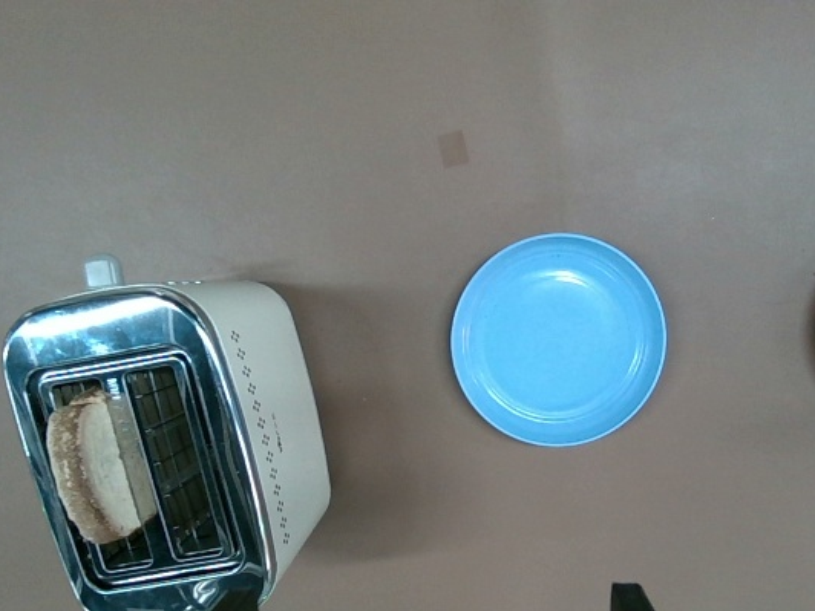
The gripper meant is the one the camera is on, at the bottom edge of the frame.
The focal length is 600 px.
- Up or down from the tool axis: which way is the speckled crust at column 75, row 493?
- Down.
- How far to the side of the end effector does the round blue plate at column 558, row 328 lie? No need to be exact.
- Right by 87 mm.
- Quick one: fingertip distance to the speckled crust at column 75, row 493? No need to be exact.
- Approx. 313 mm.
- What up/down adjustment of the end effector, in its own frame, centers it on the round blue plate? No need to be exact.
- Up by 70 mm.
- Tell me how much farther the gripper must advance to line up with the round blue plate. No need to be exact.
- Approx. 407 mm.
